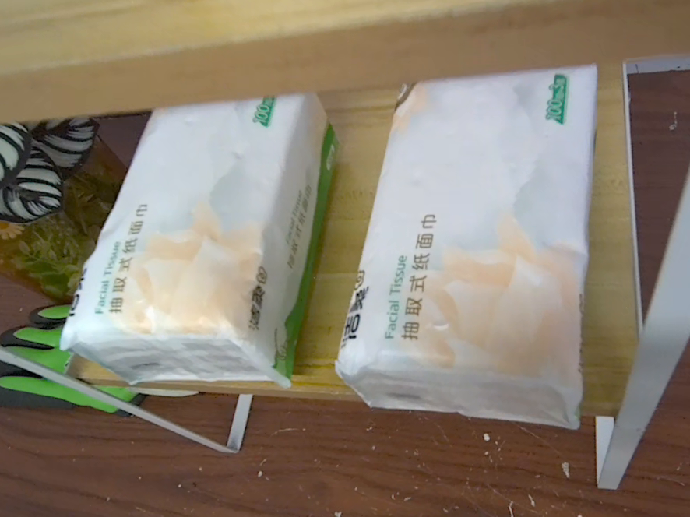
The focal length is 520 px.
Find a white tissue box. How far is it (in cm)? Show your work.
Location: (464, 314)
Edges: (367, 237), (587, 247)
Span in pixels = √((587 − 367)² + (247 − 237)²) = 220 px
Physical span ≈ 8.6 cm
Distance from the camera = focal length × physical span ÷ span in pixels = 520 × 8.6 ÷ 220 = 20.3 cm
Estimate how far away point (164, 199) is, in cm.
24.5
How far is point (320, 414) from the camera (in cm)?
43.0
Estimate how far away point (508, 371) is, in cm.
17.5
